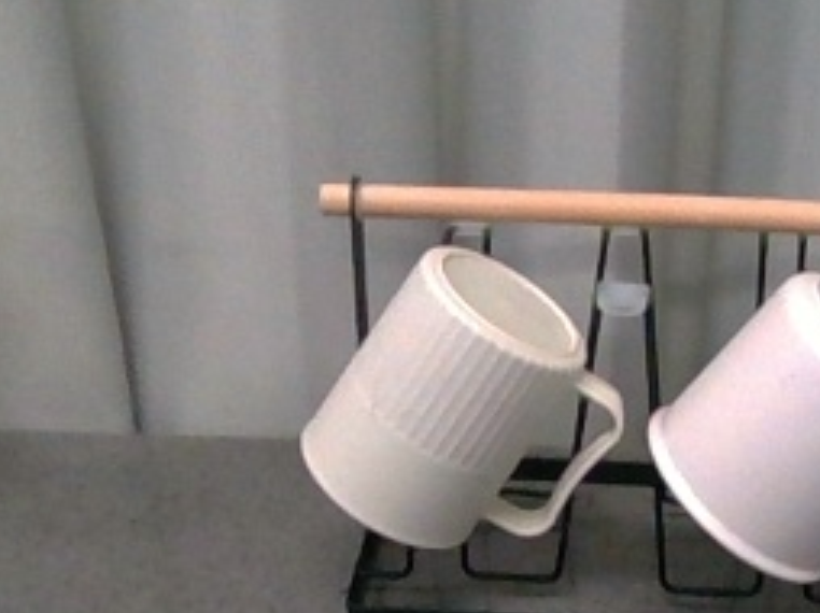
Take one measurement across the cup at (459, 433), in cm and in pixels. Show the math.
Real size ≈ 11.8 cm
Edge pixels: (390, 538), (551, 297)
Size in the image = √((551 − 390)² + (538 − 297)²) = 290 px
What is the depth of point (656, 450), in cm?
50.6
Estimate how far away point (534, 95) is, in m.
0.621
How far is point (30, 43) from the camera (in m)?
0.595
